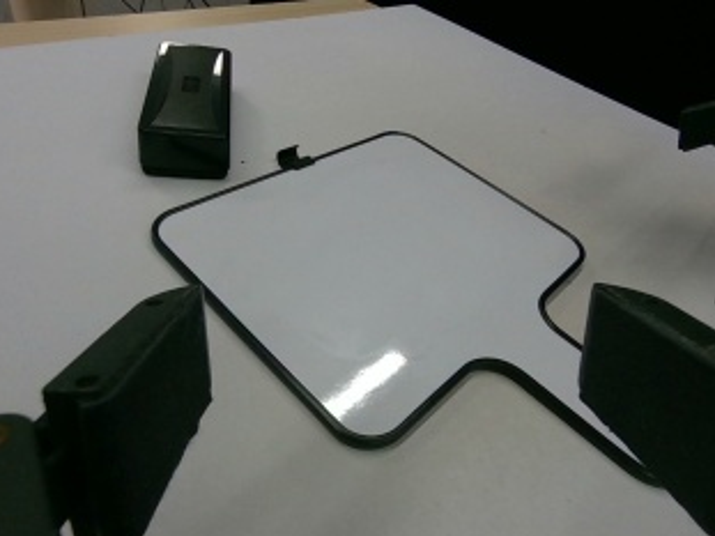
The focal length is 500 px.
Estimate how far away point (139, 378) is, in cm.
7.1
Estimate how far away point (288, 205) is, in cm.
28.1
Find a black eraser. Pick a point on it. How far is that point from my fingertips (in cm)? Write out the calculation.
Where the fingertips would meet: at (399, 309), depth ~ 11.4 cm
Black eraser: at (185, 116), depth ~ 28.1 cm
Ahead = object depth - fingertip depth = 28.1 - 11.4 = 16.7 cm
Right of the fingertips ~ -10.6 cm
Down from the fingertips ~ -9.8 cm
Straight-line distance = sqrt(ahead**2 + right**2 + down**2) = sqrt(16.7**2 + (-10.6)**2 + (-9.8)**2) = 22.1 cm
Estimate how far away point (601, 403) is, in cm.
9.1
